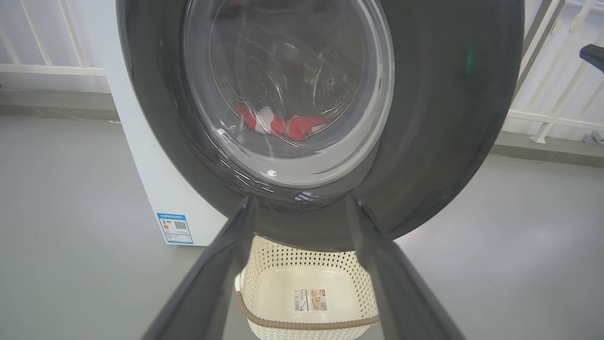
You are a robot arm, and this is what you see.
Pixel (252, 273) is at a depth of 0.513 m.
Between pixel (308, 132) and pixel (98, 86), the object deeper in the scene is pixel (98, 86).
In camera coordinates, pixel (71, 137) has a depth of 1.007 m.
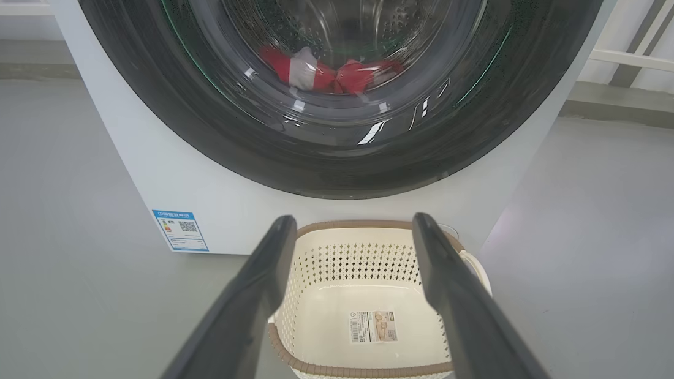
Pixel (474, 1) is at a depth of 0.284 m.
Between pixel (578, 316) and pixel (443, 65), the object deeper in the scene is pixel (578, 316).
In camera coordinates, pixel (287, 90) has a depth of 0.404 m.
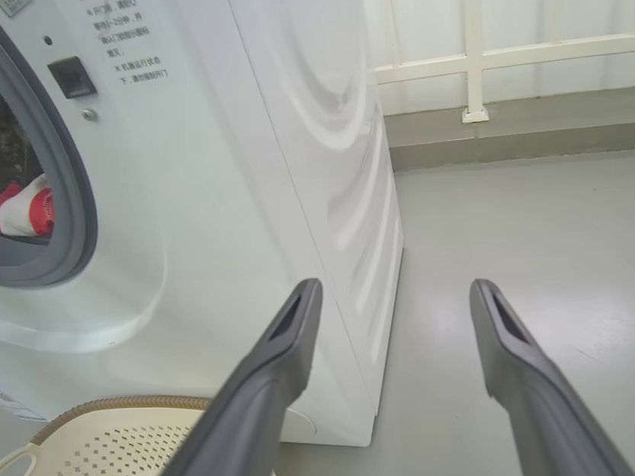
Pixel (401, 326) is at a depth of 0.598 m.
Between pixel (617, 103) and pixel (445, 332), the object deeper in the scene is pixel (617, 103).
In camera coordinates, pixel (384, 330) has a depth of 0.547 m.
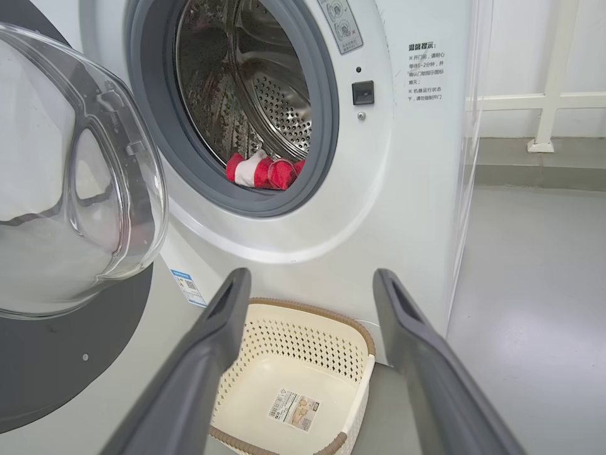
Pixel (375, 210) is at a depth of 0.362 m.
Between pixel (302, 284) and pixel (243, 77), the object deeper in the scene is pixel (243, 77).
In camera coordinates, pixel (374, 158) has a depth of 0.343 m.
